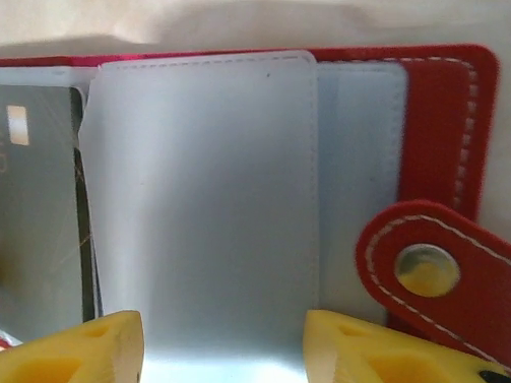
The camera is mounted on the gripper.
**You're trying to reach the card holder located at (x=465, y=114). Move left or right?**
Right

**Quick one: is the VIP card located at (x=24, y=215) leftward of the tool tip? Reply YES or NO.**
YES

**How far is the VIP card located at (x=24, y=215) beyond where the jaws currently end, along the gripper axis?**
Approx. 1.4 inches

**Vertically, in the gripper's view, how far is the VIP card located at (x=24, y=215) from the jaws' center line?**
0.4 inches up

